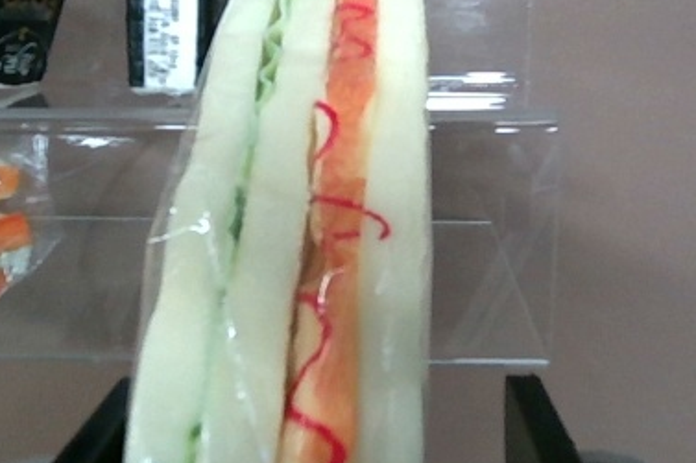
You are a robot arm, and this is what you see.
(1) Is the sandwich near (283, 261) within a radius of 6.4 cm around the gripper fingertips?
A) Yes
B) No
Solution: A
